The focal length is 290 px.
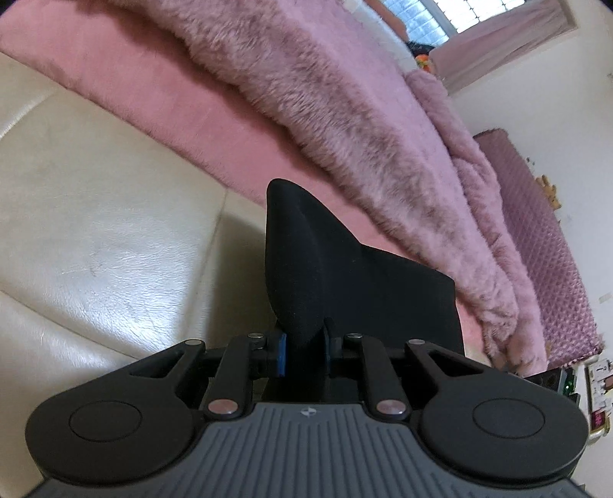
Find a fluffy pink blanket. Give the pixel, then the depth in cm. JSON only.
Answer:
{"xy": [345, 126], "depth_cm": 28.2}

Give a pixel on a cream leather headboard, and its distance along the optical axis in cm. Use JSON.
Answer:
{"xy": [88, 230], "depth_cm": 14.9}

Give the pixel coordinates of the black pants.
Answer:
(307, 264)

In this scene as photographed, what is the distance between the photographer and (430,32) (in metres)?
1.88

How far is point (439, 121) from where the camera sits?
131.7 cm

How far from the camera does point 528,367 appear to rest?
1.823 feet

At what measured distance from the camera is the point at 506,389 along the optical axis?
2.22 inches

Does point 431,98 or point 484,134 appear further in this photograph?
point 484,134

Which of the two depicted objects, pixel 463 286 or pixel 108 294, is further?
pixel 463 286

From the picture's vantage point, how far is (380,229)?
37.3 centimetres

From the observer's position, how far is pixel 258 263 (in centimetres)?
23.6

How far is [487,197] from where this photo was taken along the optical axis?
1.00 m

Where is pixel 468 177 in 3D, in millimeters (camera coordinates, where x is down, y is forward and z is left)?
(-353, 1103, -730)

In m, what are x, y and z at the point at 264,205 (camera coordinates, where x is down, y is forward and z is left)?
(-0.049, 0.273, 0.041)

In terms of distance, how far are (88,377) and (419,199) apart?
0.39 metres

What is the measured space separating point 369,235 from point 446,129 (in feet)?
4.32

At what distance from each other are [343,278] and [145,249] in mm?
138

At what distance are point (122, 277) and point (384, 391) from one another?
168 mm

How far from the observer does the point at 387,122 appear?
0.939ft

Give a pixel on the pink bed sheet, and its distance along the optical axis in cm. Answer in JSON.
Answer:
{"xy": [127, 88], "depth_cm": 19.1}

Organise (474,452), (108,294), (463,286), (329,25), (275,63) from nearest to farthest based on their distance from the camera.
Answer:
1. (474,452)
2. (108,294)
3. (275,63)
4. (463,286)
5. (329,25)
